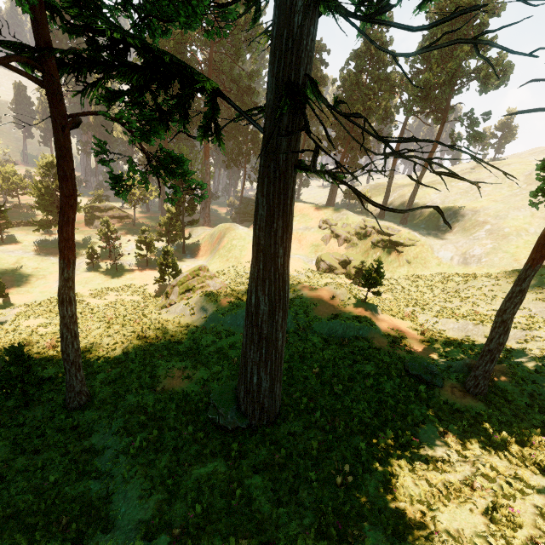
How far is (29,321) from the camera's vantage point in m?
23.7

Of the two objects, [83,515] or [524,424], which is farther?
[524,424]

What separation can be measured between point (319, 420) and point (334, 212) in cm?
4108

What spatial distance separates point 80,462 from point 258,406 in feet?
23.2

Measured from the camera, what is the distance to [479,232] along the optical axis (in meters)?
38.3

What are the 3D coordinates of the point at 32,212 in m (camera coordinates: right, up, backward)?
(-51.60, 12.92, -58.66)

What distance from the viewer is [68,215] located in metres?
10.8

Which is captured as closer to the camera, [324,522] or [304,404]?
[324,522]

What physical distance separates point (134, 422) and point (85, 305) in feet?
71.1

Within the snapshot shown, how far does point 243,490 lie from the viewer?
8.58 meters

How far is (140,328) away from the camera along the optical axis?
21516mm

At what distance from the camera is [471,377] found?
12.5 meters

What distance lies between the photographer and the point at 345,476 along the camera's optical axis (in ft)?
27.8

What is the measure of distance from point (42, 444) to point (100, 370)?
5.16 meters

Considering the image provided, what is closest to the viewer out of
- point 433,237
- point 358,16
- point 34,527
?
point 358,16

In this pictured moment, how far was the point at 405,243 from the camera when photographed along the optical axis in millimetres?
37906

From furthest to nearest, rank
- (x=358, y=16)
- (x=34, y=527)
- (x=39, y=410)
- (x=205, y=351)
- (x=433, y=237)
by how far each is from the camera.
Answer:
(x=433, y=237), (x=205, y=351), (x=39, y=410), (x=34, y=527), (x=358, y=16)

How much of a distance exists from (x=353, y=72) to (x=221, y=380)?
4978 centimetres

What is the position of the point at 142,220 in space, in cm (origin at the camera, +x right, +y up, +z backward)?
(-2981, 1202, -6256)

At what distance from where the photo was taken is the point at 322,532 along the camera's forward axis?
283 inches

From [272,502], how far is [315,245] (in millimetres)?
38884

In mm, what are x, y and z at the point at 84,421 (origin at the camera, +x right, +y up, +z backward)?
(-8705, -6889, -12633)

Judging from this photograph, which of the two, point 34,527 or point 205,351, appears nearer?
point 34,527
